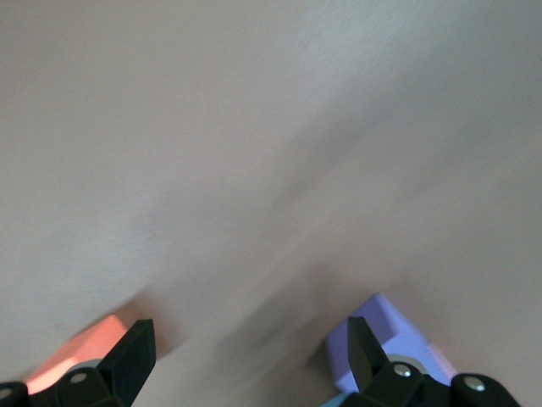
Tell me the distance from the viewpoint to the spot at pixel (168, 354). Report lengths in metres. 0.30 metres from the camera.
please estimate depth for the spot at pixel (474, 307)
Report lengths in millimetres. About 285 millimetres from the camera.
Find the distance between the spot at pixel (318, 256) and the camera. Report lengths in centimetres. 28 centimetres, roughly.
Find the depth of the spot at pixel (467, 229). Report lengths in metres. It's roughly 0.27 metres from the lens.
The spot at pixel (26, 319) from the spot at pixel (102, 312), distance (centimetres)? My estimate is 7 centimetres.
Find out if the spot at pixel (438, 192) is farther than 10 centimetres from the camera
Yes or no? yes
